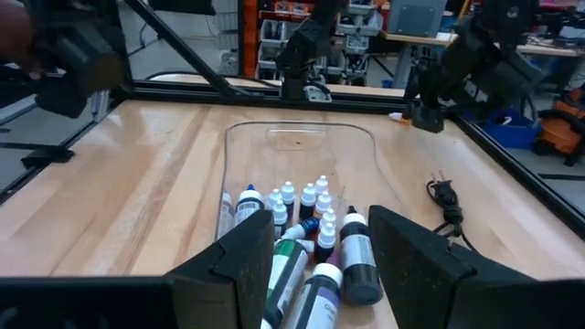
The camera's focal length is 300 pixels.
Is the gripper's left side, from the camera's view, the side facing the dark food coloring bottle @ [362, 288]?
No
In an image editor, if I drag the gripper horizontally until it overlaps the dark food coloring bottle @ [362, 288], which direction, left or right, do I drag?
Right
